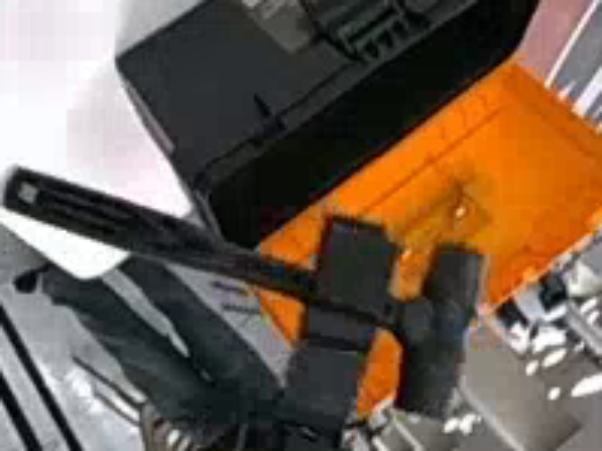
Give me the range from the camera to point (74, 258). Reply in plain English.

The distance between the lens and point (74, 258) is 28.5 inches.

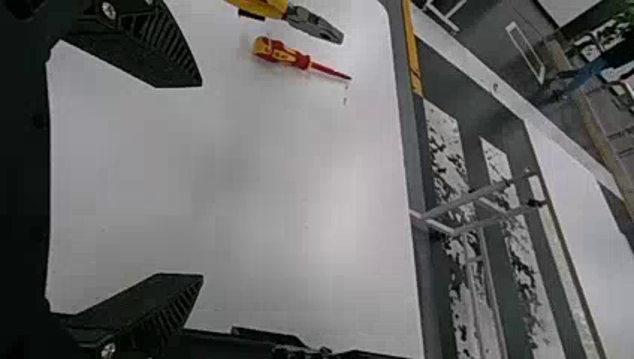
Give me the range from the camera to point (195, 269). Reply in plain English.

The distance between the lens and point (195, 269) is 12.4 inches.

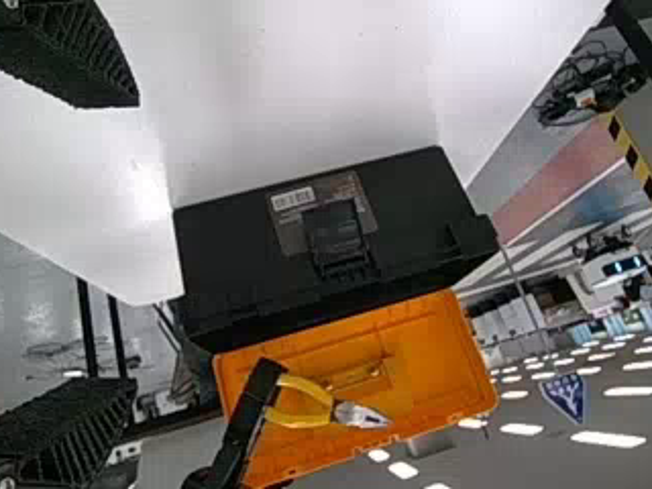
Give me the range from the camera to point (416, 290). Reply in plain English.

The distance between the lens and point (416, 290) is 25.0 inches.

